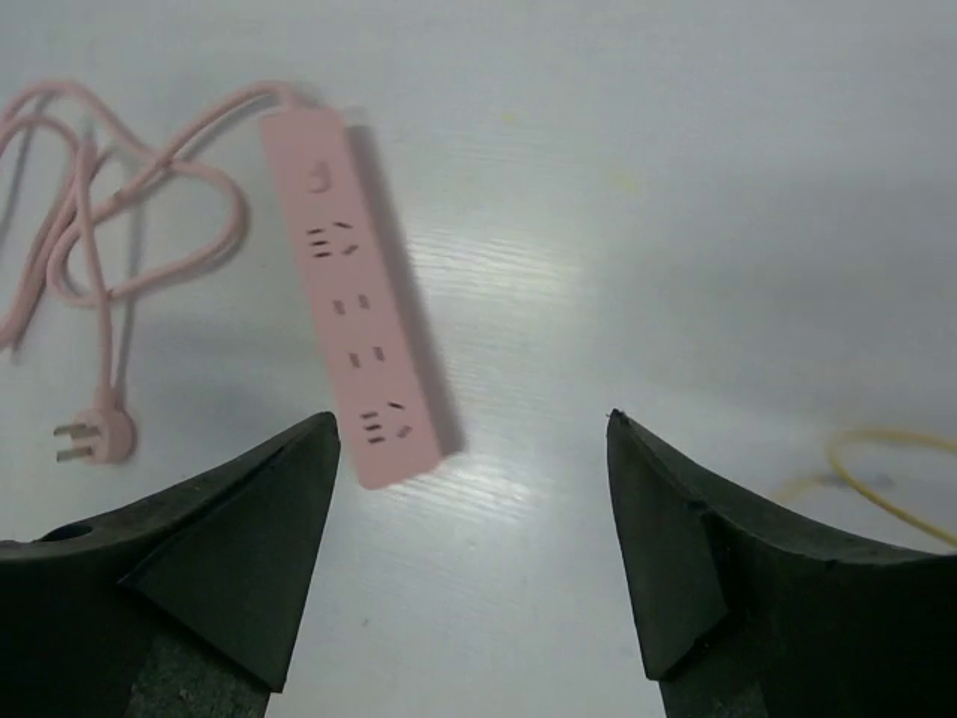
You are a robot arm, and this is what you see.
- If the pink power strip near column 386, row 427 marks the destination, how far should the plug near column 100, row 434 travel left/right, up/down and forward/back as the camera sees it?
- 19.5 centimetres to the right / 1.4 centimetres up / 7.4 centimetres back
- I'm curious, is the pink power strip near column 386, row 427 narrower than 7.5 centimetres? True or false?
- true
